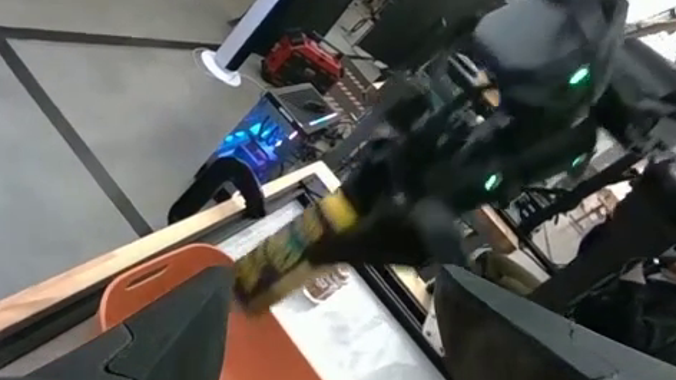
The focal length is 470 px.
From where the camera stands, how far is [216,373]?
8.9 cm

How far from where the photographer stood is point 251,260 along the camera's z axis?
1.150 feet

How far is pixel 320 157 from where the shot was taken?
76.24 inches

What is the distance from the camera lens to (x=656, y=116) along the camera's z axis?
0.307 m

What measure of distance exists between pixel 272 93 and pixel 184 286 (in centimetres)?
178.4

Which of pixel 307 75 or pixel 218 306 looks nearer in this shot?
pixel 218 306

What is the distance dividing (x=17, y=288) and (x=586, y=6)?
1.361 m

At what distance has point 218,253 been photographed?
1.324 feet

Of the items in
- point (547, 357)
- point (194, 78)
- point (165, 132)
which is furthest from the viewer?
point (194, 78)

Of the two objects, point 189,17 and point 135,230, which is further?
point 189,17

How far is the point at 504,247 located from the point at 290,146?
86.2 centimetres

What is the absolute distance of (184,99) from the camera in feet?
7.618

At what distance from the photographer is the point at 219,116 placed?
245.0 cm

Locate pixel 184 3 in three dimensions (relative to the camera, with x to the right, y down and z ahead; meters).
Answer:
(-1.040, -1.254, 3.080)

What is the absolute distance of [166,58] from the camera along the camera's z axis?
2463mm

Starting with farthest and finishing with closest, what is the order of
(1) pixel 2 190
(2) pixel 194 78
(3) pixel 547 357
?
(2) pixel 194 78 → (1) pixel 2 190 → (3) pixel 547 357

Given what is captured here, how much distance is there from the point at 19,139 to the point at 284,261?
4.971 ft

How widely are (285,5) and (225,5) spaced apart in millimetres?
1095

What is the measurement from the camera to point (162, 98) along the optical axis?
218.5 centimetres

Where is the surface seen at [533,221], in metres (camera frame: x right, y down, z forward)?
(0.734, 0.121, 1.822)

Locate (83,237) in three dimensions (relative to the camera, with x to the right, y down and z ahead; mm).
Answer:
(-799, 148, 1382)

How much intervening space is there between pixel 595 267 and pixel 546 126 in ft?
1.176

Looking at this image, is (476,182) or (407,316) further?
(407,316)
